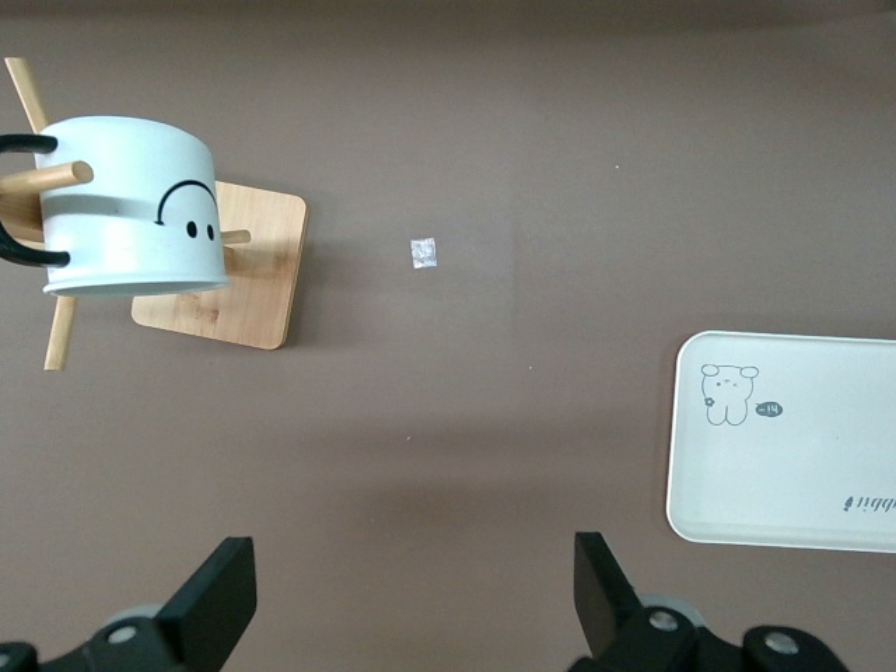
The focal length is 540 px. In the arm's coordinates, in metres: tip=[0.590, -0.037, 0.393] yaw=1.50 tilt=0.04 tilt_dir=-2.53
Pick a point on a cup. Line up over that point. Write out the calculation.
Cup: pixel (135, 231)
Going straight down, the gripper lands at: (453, 381)
Gap right in the picture ≈ -0.155 m
Gap up in the picture ≈ 0.116 m
Picture right, in the arm's axes = (cos(yaw), sin(yaw)) = (cos(1.50), sin(1.50)) = (0.071, 0.997)
Picture up, in the arm's axes = (-sin(yaw), cos(yaw)) = (-0.997, 0.071)
Move = gap right · picture right + gap up · picture up = -0.155 · (0.071, 0.997) + 0.116 · (-0.997, 0.071) = (-0.127, -0.146) m
Goal = tip + move = (0.590, -0.037) + (-0.127, -0.146) = (0.463, -0.183) m
Distance to move = √((-0.127)² + (-0.146)²) = 0.194 m
Lined up to begin with (within 0.02 m)? 0.194 ≥ 0.02, so no
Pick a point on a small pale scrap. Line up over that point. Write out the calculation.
Small pale scrap: pixel (422, 248)
Going straight down, the gripper lands at: (453, 381)
Gap right in the picture ≈ -0.030 m
Gap up in the picture ≈ 0.137 m
Picture right, in the arm's axes = (cos(yaw), sin(yaw)) = (cos(1.50), sin(1.50)) = (0.071, 0.997)
Picture up, in the arm's axes = (-sin(yaw), cos(yaw)) = (-0.997, 0.071)
Move = gap right · picture right + gap up · picture up = -0.030 · (0.071, 0.997) + 0.137 · (-0.997, 0.071) = (-0.139, -0.020) m
Goal = tip + move = (0.590, -0.037) + (-0.139, -0.020) = (0.451, -0.057) m
Distance to move = √((-0.139)² + (-0.020)²) = 0.140 m
Lined up to begin with (within 0.02 m)? 0.140 ≥ 0.02, so no
